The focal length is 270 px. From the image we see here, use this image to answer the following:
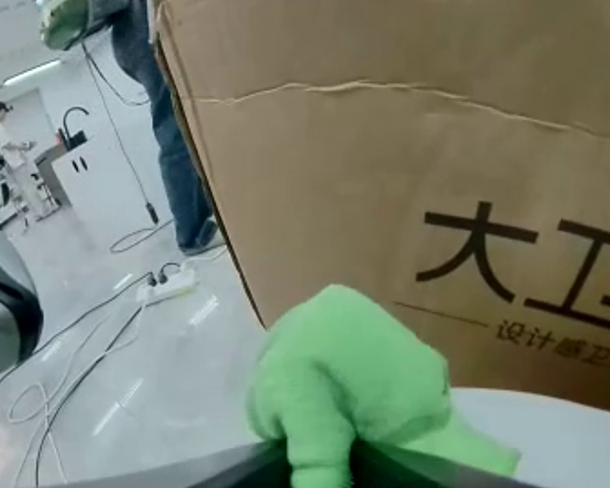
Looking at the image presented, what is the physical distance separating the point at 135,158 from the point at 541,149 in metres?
1.930

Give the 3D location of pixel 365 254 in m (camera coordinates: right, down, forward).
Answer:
(0.052, 0.008, 0.235)

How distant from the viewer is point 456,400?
0.343 feet

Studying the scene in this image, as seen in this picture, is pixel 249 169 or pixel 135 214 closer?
pixel 249 169

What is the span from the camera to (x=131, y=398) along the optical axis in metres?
0.576

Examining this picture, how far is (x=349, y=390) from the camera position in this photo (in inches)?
3.35

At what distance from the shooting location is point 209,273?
3.224ft

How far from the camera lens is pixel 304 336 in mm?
96

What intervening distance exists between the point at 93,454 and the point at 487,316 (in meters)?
0.839

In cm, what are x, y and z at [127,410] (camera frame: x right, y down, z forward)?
(-46.1, 39.7, 54.5)

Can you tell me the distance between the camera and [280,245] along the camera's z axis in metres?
0.286

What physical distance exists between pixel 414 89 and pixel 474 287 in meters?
0.148

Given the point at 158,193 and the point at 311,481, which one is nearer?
the point at 311,481

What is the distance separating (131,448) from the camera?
1.503 ft

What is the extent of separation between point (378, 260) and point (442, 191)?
80mm

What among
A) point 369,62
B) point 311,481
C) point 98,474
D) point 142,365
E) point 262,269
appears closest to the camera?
point 311,481

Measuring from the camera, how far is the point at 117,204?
1802mm

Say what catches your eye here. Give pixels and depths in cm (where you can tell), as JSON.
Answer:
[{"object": "cloth", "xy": [342, 381], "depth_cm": 8.6}, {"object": "box", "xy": [550, 127]}]
